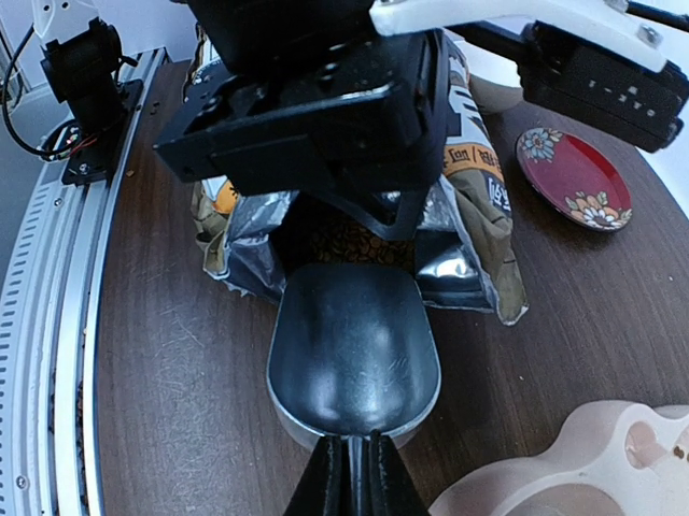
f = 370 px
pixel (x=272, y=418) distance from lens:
22.1 cm
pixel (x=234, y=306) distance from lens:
26.3 cm
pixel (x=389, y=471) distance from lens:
7.0 cm
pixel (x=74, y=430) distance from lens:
19.6 cm
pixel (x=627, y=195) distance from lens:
34.0 cm
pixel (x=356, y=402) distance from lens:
11.8 cm
